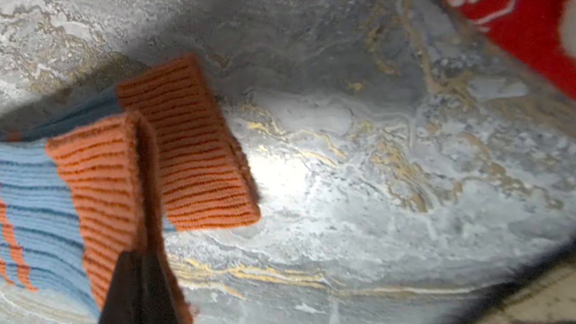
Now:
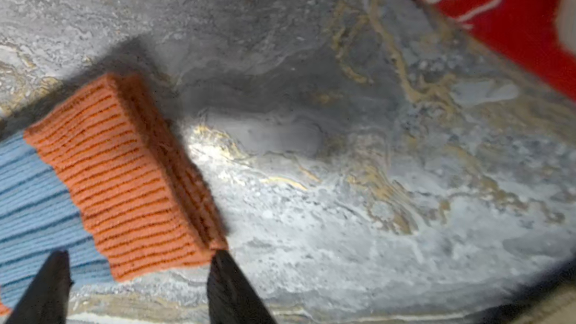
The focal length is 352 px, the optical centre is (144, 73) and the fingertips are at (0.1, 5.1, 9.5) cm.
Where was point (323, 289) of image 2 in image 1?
[343, 259]
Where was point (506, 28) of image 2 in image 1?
[517, 32]
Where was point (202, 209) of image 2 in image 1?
[241, 177]
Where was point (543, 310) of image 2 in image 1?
[541, 284]
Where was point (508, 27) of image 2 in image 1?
[518, 32]
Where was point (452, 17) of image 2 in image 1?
[472, 20]
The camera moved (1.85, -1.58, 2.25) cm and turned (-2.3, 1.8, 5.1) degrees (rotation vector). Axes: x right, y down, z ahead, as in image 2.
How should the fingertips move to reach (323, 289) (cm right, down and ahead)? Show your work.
In image 1: (343, 259)
Lens distortion: small
Corrected for the turn = (343, 259) rotated by (2.3, -1.8, -5.1) degrees = (340, 221)
Parallax in y = 221 - 289 = -68 px
Pixels from centre = 221 - 73 = 148 px
Depth = (focal length * move down - pixels from centre * move ahead) / parallax = (352 * (-1.58) - 148 * 2.25) / (-68) = (-556.16 - 333) / (-68) = -889.16 / (-68) = 13.1 cm
Right of the camera ≈ 6.7 cm
Down from the camera ≈ 7.5 cm
Offset = (right, down, depth) - fingertips = (6.7, 7.5, 13.1) - (0.1, 5.1, 9.5) = (6.6, 2.4, 3.6) cm
Between the fingers? no
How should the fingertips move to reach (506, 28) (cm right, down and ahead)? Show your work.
In image 1: (517, 32)
Lens distortion: small
Corrected for the turn = (517, 32) rotated by (2.3, -1.8, -5.1) degrees = (491, -13)
Parallax in y = -13 - 28 = -41 px
Pixels from centre = -13 - 73 = -86 px
Depth = (focal length * move down - pixels from centre * move ahead) / parallax = (352 * (-1.58) - (-86) * 2.25) / (-41) = (-556.16 - (-193.5)) / (-41) = -362.66 / (-41) = 8.8 cm
Right of the camera = (x - centre x) * depth / focal length = (506 - 144) * 8.8 / 352 = 9.1 cm
Down from the camera = (y - centre y) * depth / focal length = (28 - 73) * 8.8 / 352 = -1.1 cm
Offset = (right, down, depth) - fingertips = (9.1, -1.1, 8.8) - (0.1, 5.1, 9.5) = (9.0, -6.2, -0.7) cm
Between the fingers? no
